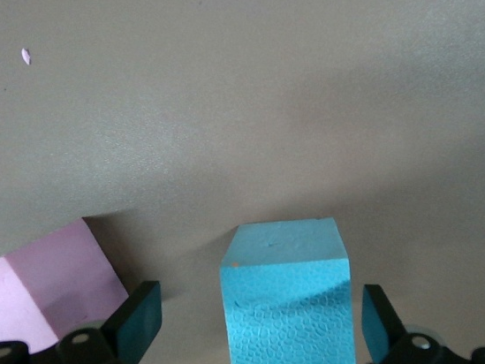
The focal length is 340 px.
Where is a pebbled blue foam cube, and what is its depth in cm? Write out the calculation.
Location: (285, 269)
Endpoints: (224, 304), (350, 295)
Apparent size = √((350 - 224)² + (304 - 295)²) = 126 px
True size ≈ 5.8 cm
Depth = focal length × true size / apparent size = 340 × 5.8 / 126 = 15.7 cm
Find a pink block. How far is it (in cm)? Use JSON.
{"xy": [60, 284], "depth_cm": 18.2}
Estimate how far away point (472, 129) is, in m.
0.199
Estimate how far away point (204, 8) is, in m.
0.195
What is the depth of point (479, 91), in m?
0.196
